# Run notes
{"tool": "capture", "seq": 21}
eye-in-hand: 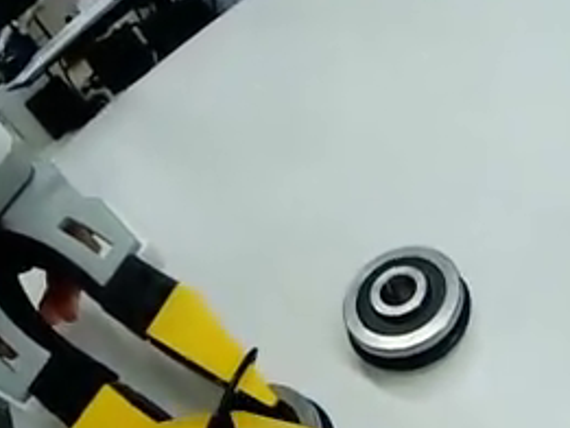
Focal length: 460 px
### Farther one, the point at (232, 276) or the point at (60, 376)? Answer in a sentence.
Between the point at (232, 276) and the point at (60, 376), the object deeper in the scene is the point at (232, 276).

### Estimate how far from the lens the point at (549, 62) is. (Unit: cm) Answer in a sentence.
From the look of it, the point at (549, 62) is 21.8 centimetres from the camera.

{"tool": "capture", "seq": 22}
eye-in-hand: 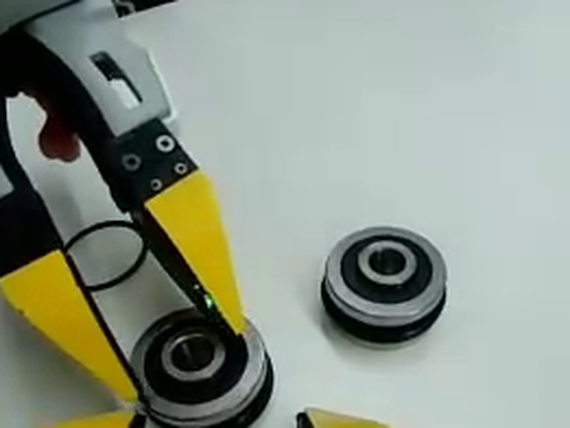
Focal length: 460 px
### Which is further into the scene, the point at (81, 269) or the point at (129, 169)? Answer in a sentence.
Depth comparison of the point at (81, 269) and the point at (129, 169): the farther is the point at (81, 269).

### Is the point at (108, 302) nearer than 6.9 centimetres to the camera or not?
No.

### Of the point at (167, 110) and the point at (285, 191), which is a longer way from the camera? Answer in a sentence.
In terms of distance to the camera, between the point at (167, 110) and the point at (285, 191) the larger belongs to the point at (285, 191).

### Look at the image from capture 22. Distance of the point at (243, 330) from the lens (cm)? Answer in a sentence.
Looking through the camera, the point at (243, 330) is about 13.3 centimetres away.

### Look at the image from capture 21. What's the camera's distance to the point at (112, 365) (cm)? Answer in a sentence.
The point at (112, 365) is at a depth of 21.2 centimetres.

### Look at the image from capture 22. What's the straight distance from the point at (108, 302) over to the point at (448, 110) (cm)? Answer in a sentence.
From the point at (108, 302) to the point at (448, 110) it is 21.7 centimetres.

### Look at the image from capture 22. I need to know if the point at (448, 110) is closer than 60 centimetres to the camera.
Yes.

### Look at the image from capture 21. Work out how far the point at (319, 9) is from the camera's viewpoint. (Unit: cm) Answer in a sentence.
The camera is separated from the point at (319, 9) by 44.7 centimetres.

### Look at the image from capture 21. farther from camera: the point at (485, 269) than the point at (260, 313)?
No.

